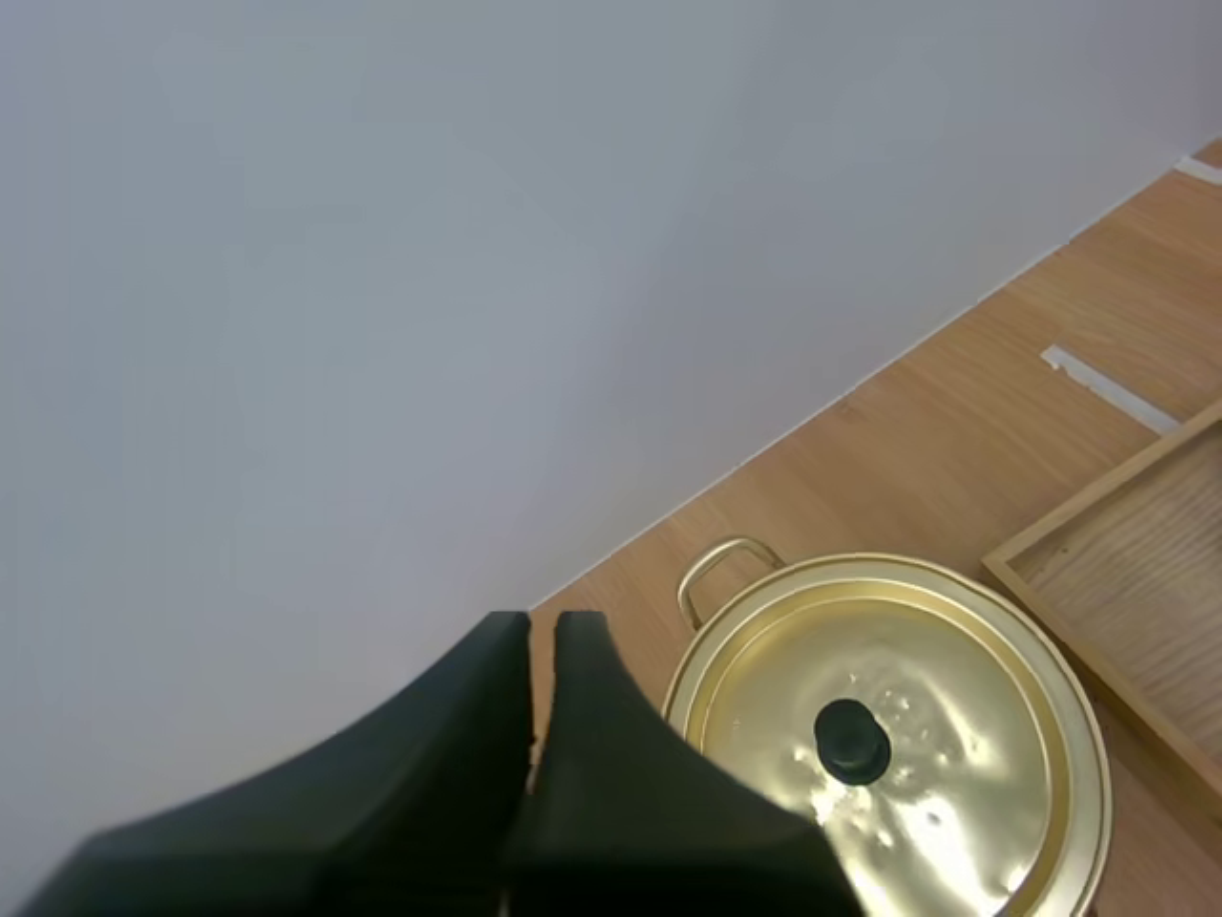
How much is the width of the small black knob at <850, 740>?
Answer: Looks like 1.0 in.
